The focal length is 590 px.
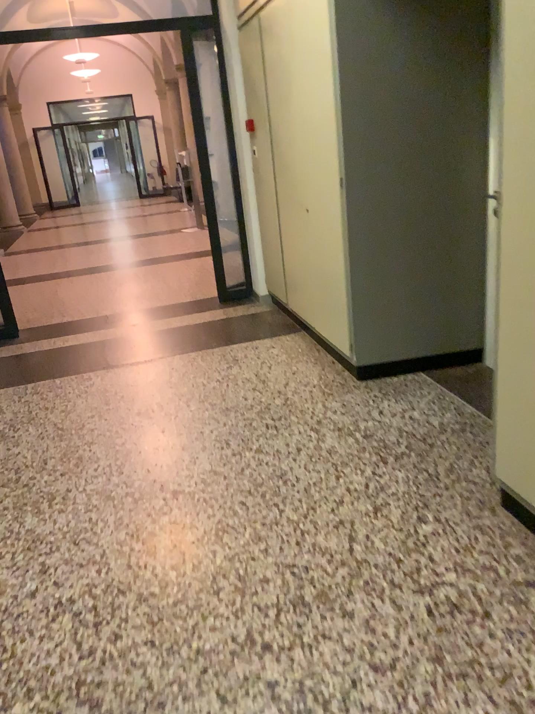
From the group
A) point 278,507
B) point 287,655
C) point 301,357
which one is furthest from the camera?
point 301,357

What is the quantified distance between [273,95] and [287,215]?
2.62 ft

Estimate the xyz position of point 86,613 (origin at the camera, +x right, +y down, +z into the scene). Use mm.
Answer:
(-606, 889, 1988)

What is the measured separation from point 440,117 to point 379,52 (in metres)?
0.45

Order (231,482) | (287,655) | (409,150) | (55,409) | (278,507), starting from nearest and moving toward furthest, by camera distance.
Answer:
(287,655) → (278,507) → (231,482) → (409,150) → (55,409)

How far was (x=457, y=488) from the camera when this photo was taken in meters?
2.40

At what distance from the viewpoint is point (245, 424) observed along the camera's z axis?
316cm

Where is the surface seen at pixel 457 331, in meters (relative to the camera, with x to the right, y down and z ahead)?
(1.12, -0.10, 3.46)

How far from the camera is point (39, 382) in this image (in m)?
4.06

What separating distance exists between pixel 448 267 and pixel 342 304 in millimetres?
623

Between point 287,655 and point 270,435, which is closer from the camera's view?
point 287,655

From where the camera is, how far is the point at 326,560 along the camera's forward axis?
6.86 ft

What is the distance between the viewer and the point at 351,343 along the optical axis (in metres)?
3.40

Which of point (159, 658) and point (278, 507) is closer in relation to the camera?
point (159, 658)

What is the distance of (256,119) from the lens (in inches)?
178

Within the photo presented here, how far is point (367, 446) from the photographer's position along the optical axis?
280 centimetres

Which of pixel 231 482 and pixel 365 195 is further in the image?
pixel 365 195

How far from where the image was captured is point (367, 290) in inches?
130

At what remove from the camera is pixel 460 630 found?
5.71 ft

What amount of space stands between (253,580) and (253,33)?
3837mm

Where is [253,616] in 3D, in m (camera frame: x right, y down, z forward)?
(-0.04, 0.85, 1.89)

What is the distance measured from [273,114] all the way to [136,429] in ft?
7.66

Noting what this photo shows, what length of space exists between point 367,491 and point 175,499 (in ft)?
2.71
